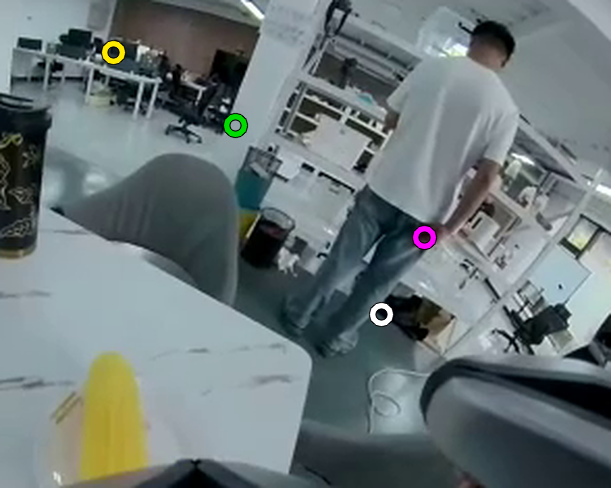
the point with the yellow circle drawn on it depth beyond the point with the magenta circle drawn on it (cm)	248
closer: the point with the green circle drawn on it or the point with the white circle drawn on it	point with the green circle drawn on it
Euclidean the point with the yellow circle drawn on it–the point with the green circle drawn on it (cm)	369
